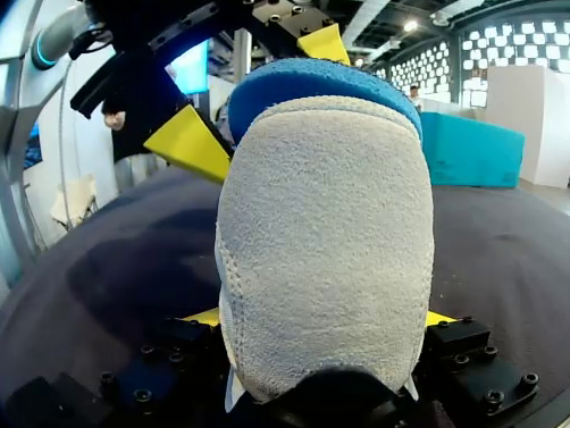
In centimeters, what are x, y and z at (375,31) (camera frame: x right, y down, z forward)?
(226.5, -514.2, 486.1)

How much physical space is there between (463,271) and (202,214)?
1.038ft

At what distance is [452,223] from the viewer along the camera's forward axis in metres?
0.247

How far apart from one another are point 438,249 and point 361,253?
20.6cm

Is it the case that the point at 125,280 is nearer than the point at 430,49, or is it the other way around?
the point at 125,280

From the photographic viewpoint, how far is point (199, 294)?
17.1 cm

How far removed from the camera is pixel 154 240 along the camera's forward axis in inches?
10.09

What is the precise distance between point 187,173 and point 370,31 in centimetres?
707.8

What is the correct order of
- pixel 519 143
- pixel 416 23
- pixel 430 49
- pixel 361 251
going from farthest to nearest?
pixel 430 49, pixel 416 23, pixel 519 143, pixel 361 251

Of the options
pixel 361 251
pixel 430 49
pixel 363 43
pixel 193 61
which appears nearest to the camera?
pixel 361 251

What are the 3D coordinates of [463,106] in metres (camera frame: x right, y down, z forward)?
(4.245, -2.729, 4.192)

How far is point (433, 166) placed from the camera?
14.44 inches

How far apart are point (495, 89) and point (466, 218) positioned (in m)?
5.876

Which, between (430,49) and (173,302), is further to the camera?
(430,49)

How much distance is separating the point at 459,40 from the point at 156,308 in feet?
23.061

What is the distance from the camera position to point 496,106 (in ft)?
10.724

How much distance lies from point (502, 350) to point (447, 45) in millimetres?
6986

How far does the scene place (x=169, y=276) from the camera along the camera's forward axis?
0.193 meters

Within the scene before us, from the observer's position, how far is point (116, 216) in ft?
1.112

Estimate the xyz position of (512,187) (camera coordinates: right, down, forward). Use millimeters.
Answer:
(534, -68, 372)

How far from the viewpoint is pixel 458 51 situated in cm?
367.1

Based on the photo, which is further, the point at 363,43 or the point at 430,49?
the point at 363,43

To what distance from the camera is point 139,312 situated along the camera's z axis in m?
0.150
